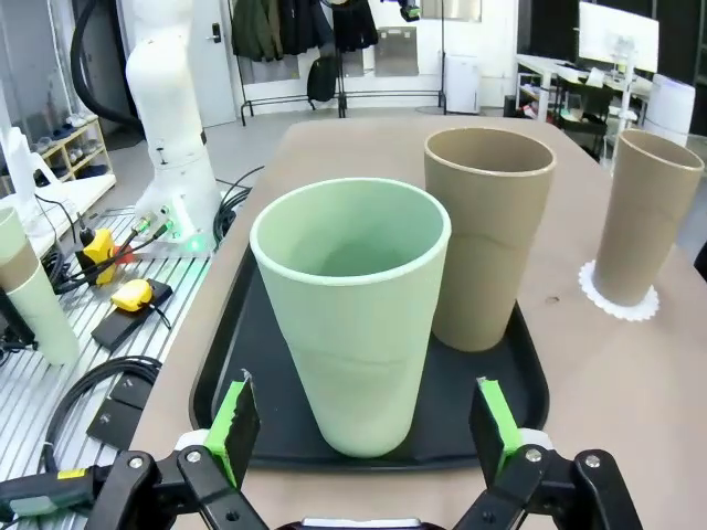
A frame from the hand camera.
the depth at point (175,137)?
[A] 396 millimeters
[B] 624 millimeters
[B] 624 millimeters
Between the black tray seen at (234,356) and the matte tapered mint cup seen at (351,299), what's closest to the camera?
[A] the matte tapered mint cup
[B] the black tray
[A] the matte tapered mint cup
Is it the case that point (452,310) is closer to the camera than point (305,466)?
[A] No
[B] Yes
[A] No
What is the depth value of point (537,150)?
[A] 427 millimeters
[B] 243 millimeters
[B] 243 millimeters
